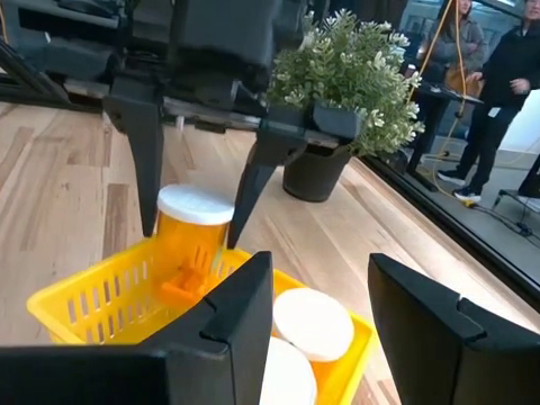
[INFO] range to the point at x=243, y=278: 8.7 cm
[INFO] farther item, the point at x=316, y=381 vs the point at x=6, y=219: The point at x=6, y=219
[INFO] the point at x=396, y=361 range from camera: 8.3 cm
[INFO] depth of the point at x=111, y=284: 21.9 cm
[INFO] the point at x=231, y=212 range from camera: 21.2 cm
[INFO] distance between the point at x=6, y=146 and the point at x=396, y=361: 47.3 cm
